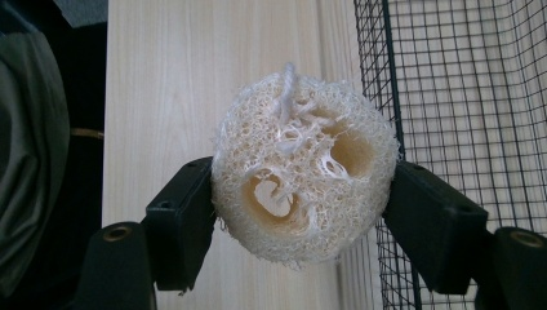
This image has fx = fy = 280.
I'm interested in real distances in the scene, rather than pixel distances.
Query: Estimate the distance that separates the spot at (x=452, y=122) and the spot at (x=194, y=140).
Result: Approx. 23.6 cm
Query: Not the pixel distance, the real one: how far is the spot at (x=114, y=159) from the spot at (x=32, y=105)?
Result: Approx. 16.2 cm
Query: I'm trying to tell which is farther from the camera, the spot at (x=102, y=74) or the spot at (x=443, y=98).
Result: The spot at (x=102, y=74)
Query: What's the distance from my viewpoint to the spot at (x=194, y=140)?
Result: Approx. 26.1 cm
